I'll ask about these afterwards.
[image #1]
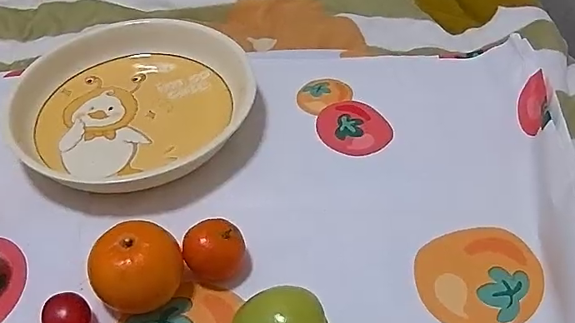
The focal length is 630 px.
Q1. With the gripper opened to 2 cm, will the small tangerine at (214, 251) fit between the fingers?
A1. No

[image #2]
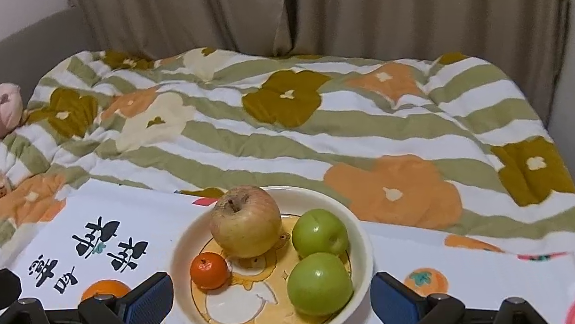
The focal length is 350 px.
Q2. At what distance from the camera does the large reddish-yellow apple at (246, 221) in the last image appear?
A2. Maybe 32.8 cm.

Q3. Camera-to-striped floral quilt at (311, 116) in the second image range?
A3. It's roughly 88.4 cm from the lens.

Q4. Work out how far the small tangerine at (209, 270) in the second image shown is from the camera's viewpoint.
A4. About 32.8 cm.

